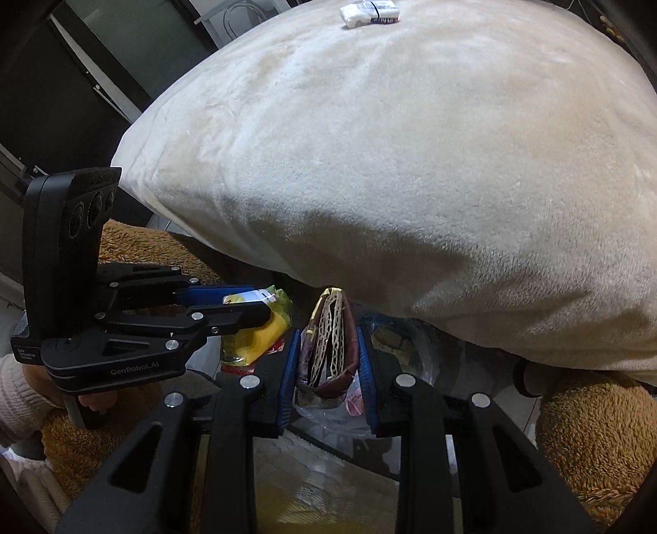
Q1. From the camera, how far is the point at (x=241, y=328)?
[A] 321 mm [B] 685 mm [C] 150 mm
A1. C

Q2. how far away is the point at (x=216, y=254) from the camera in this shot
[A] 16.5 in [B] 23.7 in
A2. A

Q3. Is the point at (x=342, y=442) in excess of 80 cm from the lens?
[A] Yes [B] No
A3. B

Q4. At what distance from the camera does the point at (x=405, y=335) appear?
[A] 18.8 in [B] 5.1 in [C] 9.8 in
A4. A

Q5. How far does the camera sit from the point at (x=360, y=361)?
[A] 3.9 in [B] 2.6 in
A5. A

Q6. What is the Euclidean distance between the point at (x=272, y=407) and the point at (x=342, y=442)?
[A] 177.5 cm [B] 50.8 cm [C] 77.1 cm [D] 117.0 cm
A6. B

